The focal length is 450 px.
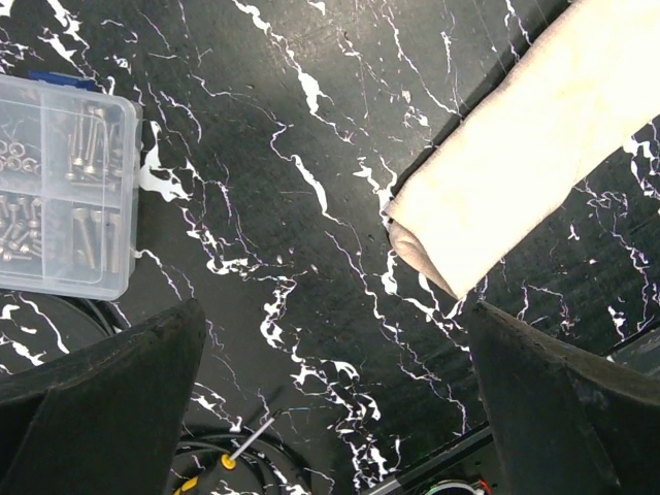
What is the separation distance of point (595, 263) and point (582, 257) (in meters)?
0.015

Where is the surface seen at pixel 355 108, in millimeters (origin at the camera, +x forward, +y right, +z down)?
(319, 18, -99)

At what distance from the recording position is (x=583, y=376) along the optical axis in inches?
3.12

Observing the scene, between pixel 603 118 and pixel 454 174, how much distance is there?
110 millimetres

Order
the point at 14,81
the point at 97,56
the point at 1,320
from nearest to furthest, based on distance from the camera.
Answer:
the point at 14,81 → the point at 97,56 → the point at 1,320

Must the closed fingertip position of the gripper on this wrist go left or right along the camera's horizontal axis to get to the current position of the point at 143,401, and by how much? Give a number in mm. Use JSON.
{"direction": "left", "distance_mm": 45}

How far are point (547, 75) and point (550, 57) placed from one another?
0.012 metres

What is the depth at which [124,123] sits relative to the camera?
0.889ft

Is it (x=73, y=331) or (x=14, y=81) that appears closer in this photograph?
(x=14, y=81)

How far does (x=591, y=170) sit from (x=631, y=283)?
11.9 centimetres

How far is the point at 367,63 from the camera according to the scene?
0.309 metres

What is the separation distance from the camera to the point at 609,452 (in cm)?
6.9

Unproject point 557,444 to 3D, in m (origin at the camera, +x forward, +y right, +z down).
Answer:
(0.086, 0.045, 0.039)

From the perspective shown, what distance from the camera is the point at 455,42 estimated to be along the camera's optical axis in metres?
0.310

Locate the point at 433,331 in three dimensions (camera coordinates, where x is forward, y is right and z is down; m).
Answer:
(0.389, 0.091, 0.074)

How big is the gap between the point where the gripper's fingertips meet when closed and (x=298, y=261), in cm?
20.8

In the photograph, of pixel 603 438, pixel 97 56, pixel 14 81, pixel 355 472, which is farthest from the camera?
pixel 355 472

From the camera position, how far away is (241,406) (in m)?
0.399

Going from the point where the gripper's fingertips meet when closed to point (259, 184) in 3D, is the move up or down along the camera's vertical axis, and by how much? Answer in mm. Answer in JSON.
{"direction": "up", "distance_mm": 66}

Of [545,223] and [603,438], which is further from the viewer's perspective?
[545,223]

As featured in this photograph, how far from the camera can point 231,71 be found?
11.97 inches

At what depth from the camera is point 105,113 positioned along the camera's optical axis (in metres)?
0.267

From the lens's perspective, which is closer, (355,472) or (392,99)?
(392,99)

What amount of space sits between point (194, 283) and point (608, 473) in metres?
0.323

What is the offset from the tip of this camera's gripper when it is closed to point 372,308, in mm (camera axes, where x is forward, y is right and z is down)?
(227, 35, 33)

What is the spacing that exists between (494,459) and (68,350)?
1.358 feet

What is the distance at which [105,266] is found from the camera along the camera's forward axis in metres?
0.296
